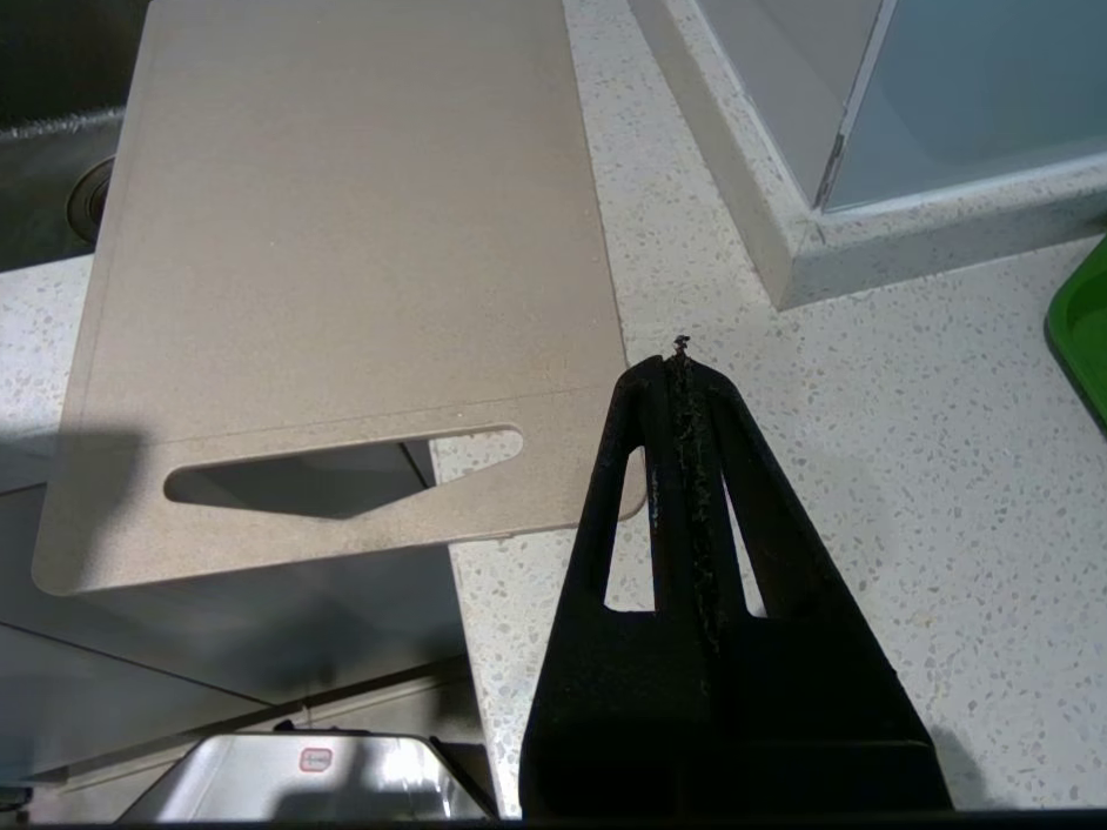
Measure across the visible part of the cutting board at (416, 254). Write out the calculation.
Physical span ~ 24.9 cm
Endpoints: (88, 297), (602, 230)
Span in the image = sqrt((602 - 88)**2 + (297 - 230)**2) = 518 px
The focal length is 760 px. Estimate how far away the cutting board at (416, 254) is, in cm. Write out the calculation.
Depth = focal length * physical span / span in the image = 760 * 24.9 / 518 = 36.5 cm
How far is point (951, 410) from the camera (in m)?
0.329
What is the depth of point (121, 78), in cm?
68.3
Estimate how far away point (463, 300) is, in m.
0.356
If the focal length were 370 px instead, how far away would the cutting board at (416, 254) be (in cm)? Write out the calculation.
Depth = focal length * physical span / span in the image = 370 * 24.9 / 518 = 17.8 cm
